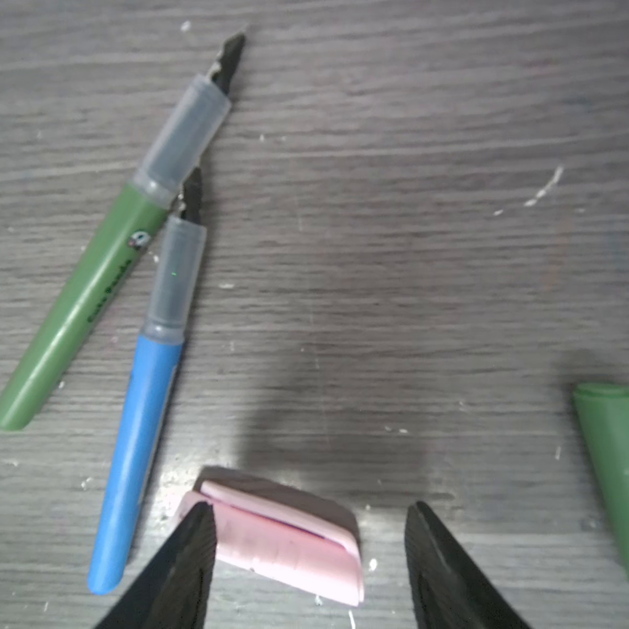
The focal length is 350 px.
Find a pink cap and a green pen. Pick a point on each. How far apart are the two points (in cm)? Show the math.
Pink cap: at (273, 540), depth ≈ 10.4 cm
Green pen: at (137, 217), depth ≈ 9.3 cm
Difference across the image ≈ 9.3 cm
Depth difference = 10.4 - 9.3 = 1.1 cm
Distance = √(difference across the image² + depth difference²) = √(9.3² + 1.1²) = 9.4 cm
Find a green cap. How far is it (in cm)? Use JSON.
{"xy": [615, 418], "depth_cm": 8.7}
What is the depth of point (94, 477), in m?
0.114
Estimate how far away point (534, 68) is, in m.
0.087
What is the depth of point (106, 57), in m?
0.096
